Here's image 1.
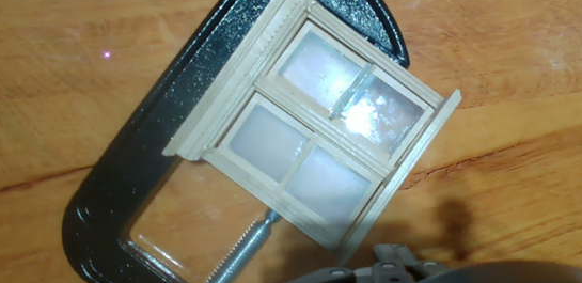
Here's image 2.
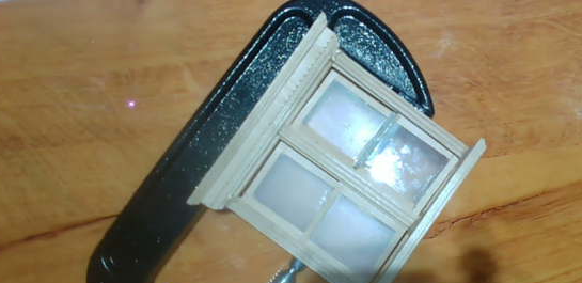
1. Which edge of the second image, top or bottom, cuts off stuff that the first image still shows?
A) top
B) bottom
B)
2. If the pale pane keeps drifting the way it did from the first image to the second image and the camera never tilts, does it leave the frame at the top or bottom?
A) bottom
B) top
A)
